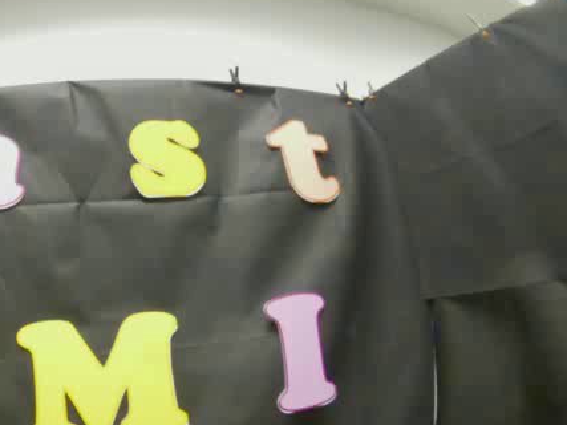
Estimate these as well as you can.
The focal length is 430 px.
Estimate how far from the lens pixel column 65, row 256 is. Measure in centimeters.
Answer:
About 85.0 centimeters.
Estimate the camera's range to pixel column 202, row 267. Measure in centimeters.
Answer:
About 100.9 centimeters from the camera.
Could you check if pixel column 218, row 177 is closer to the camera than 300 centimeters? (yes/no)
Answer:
yes
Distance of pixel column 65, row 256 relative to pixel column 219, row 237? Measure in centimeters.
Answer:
38.9 centimeters or so.
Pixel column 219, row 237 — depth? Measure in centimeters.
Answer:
I'd say 107.6 centimeters.
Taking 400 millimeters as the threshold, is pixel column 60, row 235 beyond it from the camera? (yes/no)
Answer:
yes
